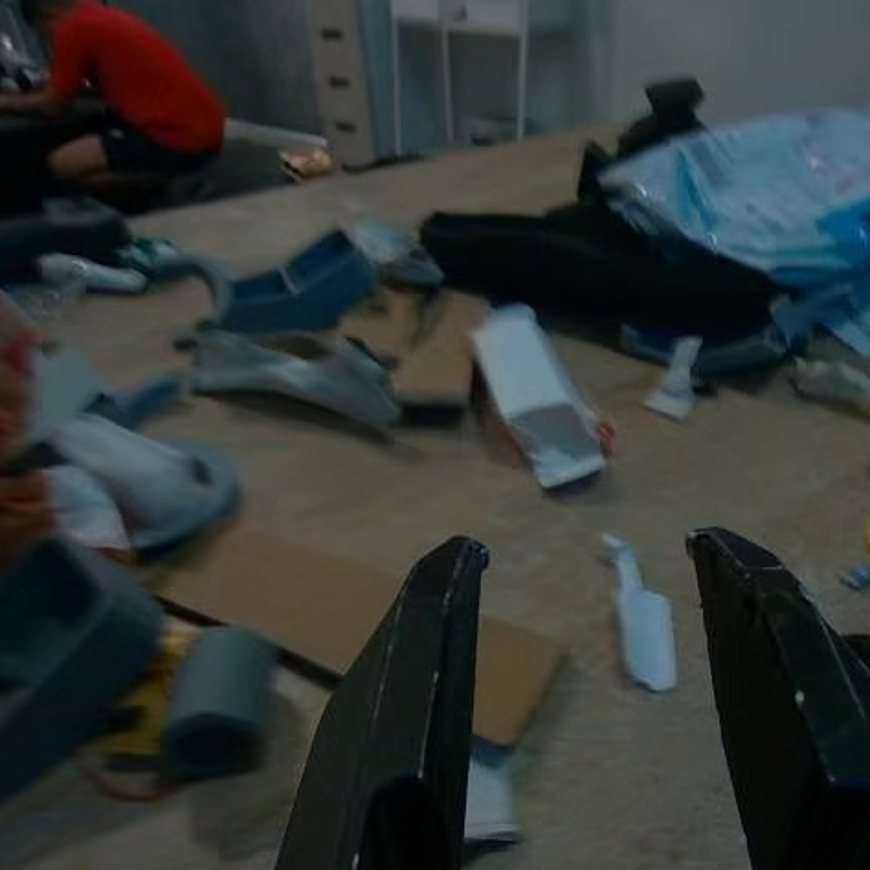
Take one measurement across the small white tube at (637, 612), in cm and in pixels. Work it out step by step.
Actual size ≈ 1.9 cm
Endpoints: (618, 616), (670, 606)
Apparent size = sqrt((670 - 618)^2 + (616 - 606)^2) = 53 px
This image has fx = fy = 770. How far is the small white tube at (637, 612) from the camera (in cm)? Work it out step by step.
Distance from the camera = focal length * actual size / apparent size = 770 * 1.9 / 53 = 27.6 cm
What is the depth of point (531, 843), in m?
0.204
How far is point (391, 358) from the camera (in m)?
0.399
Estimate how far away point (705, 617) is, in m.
0.107
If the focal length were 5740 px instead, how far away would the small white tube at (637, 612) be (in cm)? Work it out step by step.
Distance from the camera = focal length * actual size / apparent size = 5740 * 1.9 / 53 = 205.8 cm
